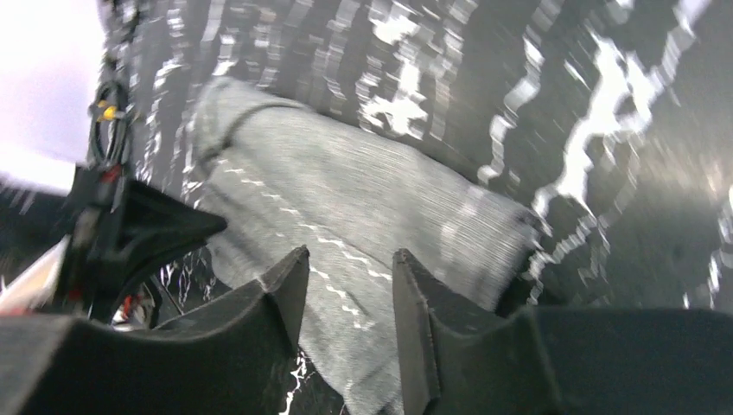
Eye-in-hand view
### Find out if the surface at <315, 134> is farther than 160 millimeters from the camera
Yes

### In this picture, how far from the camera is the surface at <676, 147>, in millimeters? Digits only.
139

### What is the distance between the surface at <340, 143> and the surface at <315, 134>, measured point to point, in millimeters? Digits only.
22

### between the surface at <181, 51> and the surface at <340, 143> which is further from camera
surface at <181, 51>

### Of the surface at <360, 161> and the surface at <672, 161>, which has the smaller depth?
surface at <672, 161>

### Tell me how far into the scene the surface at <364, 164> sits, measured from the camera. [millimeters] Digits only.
220

